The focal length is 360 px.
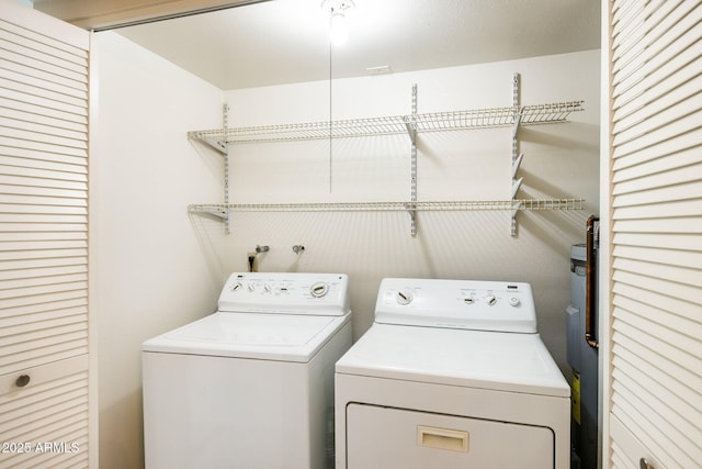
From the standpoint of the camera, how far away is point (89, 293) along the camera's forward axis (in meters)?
1.21

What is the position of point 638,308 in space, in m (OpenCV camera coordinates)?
(0.63, 0.16, 0.77)

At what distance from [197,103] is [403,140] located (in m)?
1.27

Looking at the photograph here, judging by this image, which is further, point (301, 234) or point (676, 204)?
point (301, 234)

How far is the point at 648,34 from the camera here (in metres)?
0.74

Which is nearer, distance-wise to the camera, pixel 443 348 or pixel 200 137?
pixel 443 348

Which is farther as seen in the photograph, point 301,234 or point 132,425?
point 301,234

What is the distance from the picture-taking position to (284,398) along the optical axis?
133 centimetres

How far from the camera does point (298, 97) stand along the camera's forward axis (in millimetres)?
2293

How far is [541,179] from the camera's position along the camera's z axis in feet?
6.35

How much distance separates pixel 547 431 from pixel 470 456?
0.82ft

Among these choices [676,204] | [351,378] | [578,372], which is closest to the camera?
[676,204]

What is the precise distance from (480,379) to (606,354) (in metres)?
0.37

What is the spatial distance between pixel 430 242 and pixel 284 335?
1004mm

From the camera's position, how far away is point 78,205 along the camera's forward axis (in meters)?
1.17

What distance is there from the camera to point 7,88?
0.98m

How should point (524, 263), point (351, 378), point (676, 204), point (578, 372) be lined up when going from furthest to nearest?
point (524, 263), point (578, 372), point (351, 378), point (676, 204)

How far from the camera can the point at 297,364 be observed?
4.34 ft

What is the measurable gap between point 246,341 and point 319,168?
119 centimetres

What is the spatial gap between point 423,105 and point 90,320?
190 centimetres

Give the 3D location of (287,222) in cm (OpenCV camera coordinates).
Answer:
(-41, -8, 232)

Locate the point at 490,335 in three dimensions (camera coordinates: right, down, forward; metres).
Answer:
(0.63, 0.46, 1.60)

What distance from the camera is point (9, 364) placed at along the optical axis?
101 cm
